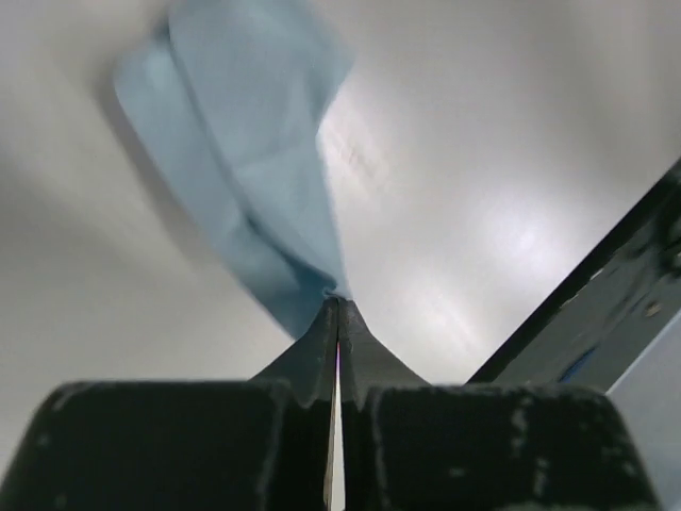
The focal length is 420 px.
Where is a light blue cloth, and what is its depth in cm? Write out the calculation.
Position in the image: (251, 170)
Opposite edges: (185, 208), (333, 99)
Size in pixels = √((333 − 185)² + (208 − 99)²) = 184 px
True size ≈ 7.2 cm
Depth = focal length × true size ÷ size in pixels = 420 × 7.2 ÷ 184 = 16.4 cm
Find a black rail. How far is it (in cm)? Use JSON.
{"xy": [596, 309], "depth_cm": 30.0}
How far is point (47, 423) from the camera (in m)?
0.033
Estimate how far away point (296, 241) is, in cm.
14.8
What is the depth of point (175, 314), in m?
0.167
